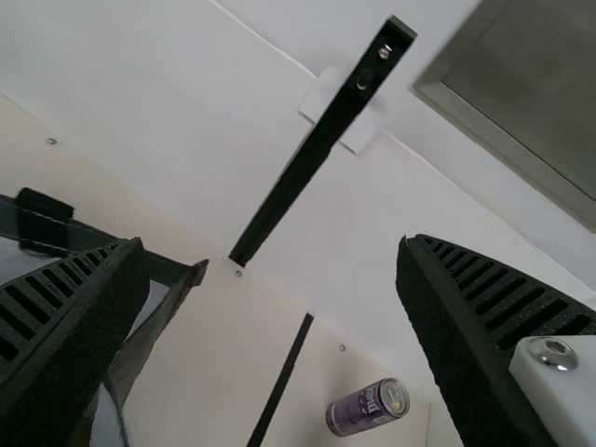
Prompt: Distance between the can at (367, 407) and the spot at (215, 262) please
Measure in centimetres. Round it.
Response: 37

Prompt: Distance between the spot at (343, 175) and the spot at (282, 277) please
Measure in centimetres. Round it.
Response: 26

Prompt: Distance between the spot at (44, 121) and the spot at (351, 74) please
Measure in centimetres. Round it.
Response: 62

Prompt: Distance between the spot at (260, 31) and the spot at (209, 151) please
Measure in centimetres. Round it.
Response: 21

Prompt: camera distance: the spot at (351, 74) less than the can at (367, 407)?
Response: Yes

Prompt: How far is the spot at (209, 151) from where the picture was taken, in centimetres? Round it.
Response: 60

